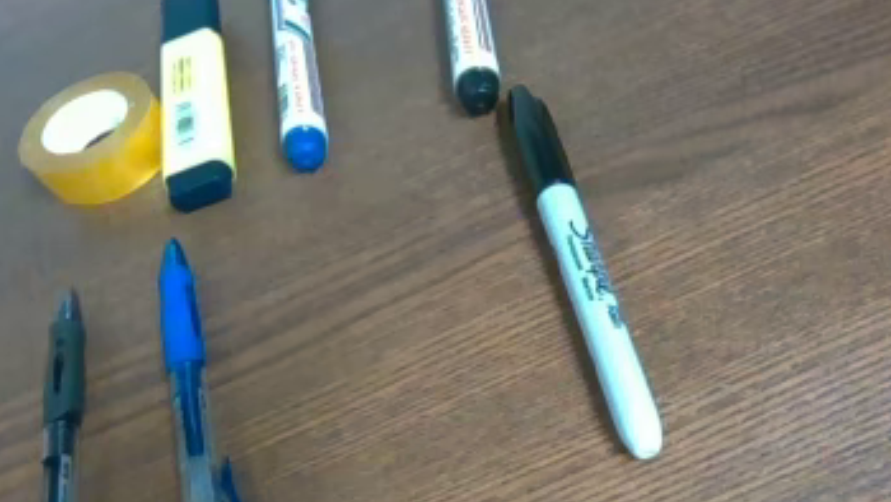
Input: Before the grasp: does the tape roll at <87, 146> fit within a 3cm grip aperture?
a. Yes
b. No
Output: b
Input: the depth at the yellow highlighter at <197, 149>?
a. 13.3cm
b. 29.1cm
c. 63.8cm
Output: b
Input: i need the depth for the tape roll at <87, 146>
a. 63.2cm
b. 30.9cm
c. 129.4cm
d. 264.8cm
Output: b
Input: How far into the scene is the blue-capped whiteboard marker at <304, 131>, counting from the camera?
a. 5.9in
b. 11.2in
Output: b
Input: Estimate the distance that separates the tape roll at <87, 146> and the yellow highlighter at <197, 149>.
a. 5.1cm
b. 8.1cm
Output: a
